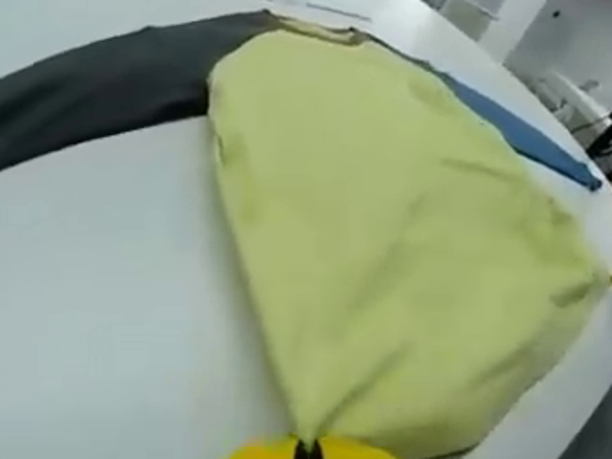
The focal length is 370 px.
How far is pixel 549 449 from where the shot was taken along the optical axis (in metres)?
0.154

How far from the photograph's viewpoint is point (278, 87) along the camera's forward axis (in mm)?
245

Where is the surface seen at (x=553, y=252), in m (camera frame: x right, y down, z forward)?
(0.199, 0.011, 0.251)

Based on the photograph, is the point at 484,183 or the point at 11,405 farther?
the point at 484,183

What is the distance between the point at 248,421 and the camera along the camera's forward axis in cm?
12.4

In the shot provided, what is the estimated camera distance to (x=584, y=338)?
0.227 m

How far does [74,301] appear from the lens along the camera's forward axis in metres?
0.128

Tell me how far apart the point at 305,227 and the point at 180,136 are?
0.321ft

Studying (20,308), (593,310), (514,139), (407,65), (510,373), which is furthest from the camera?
(514,139)

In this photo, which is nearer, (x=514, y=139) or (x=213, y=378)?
(x=213, y=378)

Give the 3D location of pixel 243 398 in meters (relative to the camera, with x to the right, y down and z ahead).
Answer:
(-0.024, 0.063, 0.129)

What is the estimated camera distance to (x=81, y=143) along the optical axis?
0.181 meters

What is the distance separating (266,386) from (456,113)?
0.995 ft

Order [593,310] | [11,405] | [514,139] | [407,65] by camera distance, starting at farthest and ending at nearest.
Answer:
[514,139], [407,65], [593,310], [11,405]

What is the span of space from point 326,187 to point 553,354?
0.603ft

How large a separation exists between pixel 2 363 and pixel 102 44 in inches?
10.37

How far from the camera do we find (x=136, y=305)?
137mm

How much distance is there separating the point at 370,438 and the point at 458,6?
3943 millimetres

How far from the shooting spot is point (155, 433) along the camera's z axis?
10.9cm

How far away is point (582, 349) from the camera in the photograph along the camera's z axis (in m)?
0.219

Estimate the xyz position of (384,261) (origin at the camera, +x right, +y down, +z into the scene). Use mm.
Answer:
(38, 15, 178)

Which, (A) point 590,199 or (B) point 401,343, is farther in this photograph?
(A) point 590,199

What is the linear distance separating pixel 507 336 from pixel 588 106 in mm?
2317
